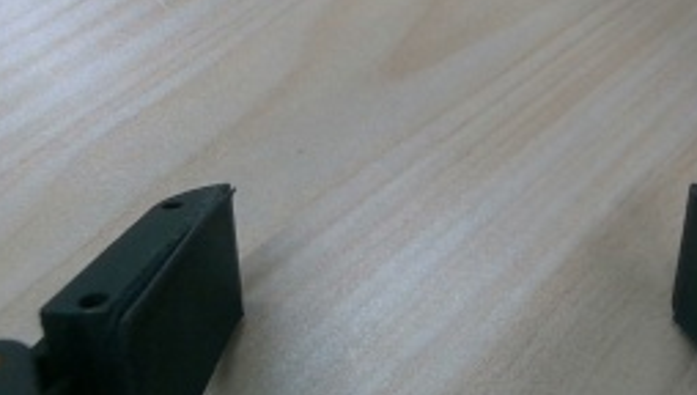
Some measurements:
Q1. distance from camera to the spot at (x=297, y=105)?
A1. approximately 5.0 in

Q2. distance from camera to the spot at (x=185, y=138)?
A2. approximately 5.0 in

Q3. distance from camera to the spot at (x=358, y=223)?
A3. approximately 4.5 in

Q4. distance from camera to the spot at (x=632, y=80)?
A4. approximately 4.9 in

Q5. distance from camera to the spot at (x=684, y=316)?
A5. approximately 3.8 in

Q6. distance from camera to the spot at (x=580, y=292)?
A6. approximately 4.1 in

